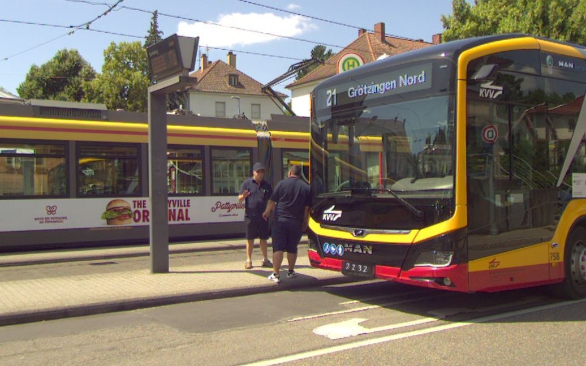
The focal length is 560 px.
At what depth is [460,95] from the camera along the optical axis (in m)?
6.48

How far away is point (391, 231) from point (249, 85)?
5509 cm

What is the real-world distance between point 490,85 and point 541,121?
441 cm

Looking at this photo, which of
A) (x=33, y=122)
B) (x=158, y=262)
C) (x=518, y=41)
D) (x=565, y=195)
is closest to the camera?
(x=518, y=41)

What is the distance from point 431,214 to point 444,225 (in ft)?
0.55

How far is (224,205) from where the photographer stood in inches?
578

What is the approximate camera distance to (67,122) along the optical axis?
12.0 metres

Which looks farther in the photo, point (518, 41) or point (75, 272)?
point (75, 272)

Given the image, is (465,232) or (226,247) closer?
(465,232)

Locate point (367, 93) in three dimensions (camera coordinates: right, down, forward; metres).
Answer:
(0.92, -1.11, 7.38)

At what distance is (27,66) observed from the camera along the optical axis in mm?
67687

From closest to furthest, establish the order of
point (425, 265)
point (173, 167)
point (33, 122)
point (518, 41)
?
point (425, 265) → point (518, 41) → point (33, 122) → point (173, 167)

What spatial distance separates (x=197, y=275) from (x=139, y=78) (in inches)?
1619

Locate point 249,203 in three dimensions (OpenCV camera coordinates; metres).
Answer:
(-0.74, 0.32, 9.18)

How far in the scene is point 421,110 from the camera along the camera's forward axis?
6.73m

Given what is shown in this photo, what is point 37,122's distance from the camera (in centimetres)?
1161

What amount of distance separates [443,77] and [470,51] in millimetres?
477

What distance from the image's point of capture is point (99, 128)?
12.6 meters

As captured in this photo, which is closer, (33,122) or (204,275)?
(204,275)

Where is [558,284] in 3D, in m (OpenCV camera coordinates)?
(3.32, 1.24, 7.76)

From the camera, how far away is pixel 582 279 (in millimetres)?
8132

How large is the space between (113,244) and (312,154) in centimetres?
603

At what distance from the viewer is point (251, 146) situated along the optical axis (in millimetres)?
15317
